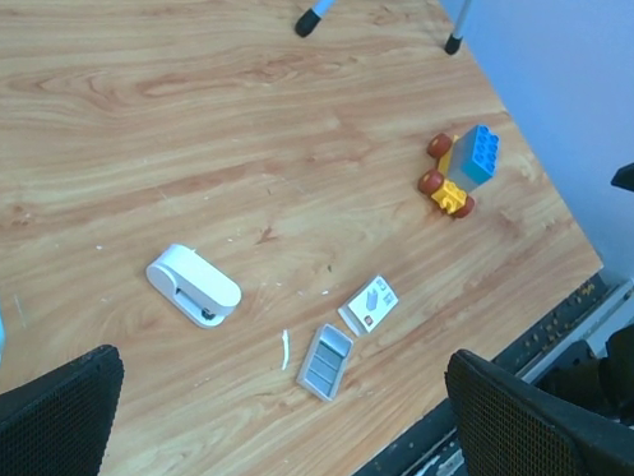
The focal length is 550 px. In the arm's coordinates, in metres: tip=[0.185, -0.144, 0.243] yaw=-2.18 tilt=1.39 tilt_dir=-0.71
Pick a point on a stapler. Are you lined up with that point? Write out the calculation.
Stapler: pixel (185, 278)
Going straight down, the gripper lands at: (91, 471)
Error right in the image ≈ 0.033 m
Error up in the image ≈ 0.126 m
Image right, in the arm's axes = (cos(yaw), sin(yaw)) = (cos(-2.18), sin(-2.18)) = (-0.572, -0.820)
Image up, in the arm's axes = (-sin(yaw), cos(yaw)) = (0.820, -0.572)
Move = error right * image right + error up * image up = 0.033 * (-0.572, -0.820) + 0.126 * (0.820, -0.572) = (0.084, -0.099) m
Goal = tip + move = (0.185, -0.144) + (0.084, -0.099) = (0.269, -0.243) m
Distance to move = sqrt(0.084^2 + (-0.099)^2) = 0.130 m
Lined up (within 0.02 m)? 0.130 >= 0.02, so no
